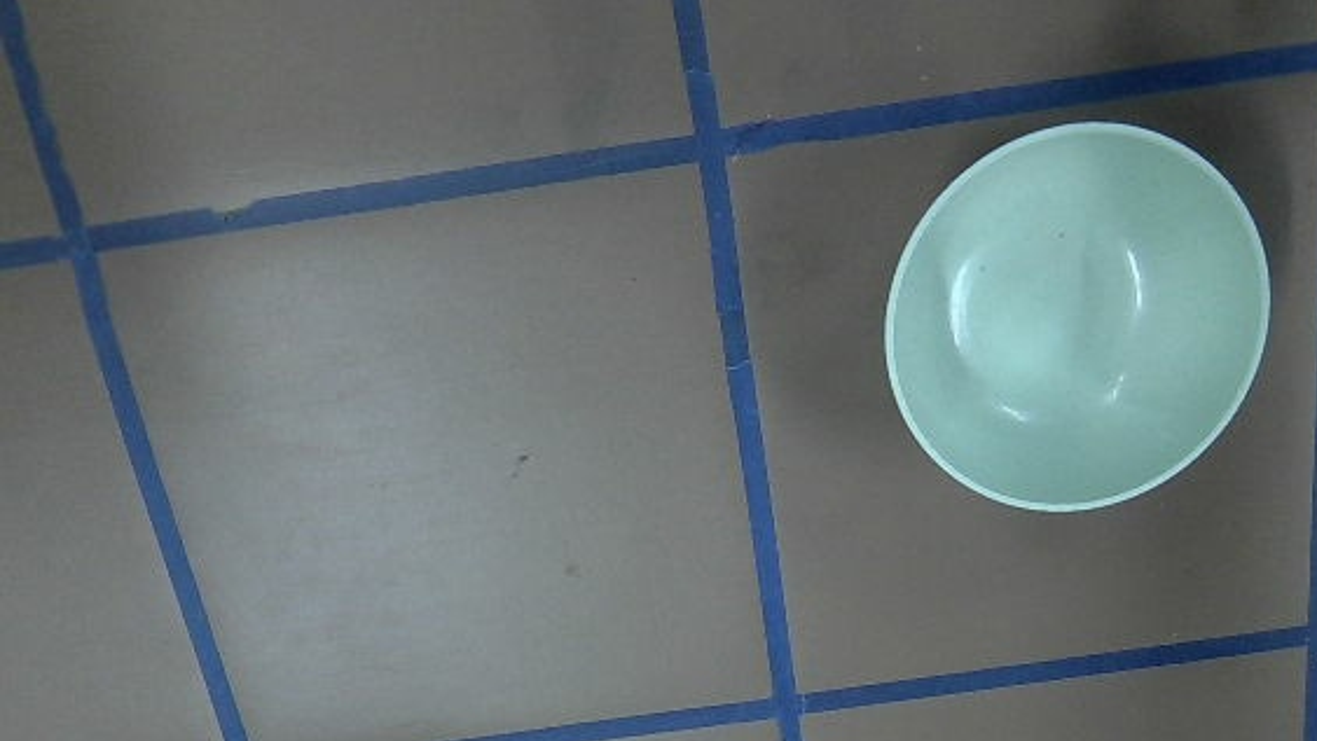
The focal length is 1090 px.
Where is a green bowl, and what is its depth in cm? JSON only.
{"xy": [1079, 316], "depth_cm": 42.7}
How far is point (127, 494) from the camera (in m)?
0.444
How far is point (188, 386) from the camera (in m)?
0.431
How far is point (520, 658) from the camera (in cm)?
47.3
